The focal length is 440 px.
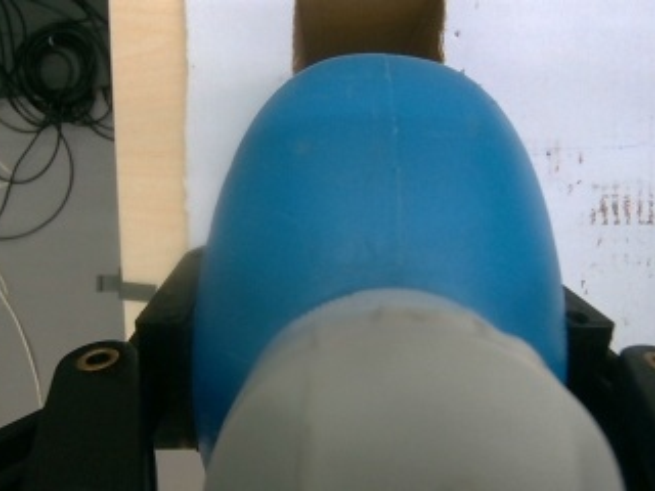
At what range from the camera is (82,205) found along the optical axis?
1.160 metres

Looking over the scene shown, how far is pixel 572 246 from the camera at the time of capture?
1.518ft

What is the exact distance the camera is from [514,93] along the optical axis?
443mm

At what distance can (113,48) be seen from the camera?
463mm

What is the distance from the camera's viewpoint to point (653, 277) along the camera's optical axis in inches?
18.36

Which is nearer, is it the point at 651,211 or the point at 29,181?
the point at 651,211

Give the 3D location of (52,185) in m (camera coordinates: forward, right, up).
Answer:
(1.155, -0.747, 0.164)

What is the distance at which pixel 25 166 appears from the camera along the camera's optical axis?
1.150m

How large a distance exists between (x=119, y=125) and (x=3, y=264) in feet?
3.280

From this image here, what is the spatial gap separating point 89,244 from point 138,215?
818mm

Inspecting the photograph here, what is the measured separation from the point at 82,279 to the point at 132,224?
842 millimetres

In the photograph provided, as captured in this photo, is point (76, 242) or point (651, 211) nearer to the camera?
point (651, 211)

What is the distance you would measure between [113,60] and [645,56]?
53.7 centimetres

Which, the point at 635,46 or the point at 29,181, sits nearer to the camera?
the point at 635,46

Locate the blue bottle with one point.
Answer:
[377,236]

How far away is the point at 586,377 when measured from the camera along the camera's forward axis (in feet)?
0.303

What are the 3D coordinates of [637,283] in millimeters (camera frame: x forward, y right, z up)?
(467, 316, -39)

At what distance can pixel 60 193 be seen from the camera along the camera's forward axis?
1158 mm
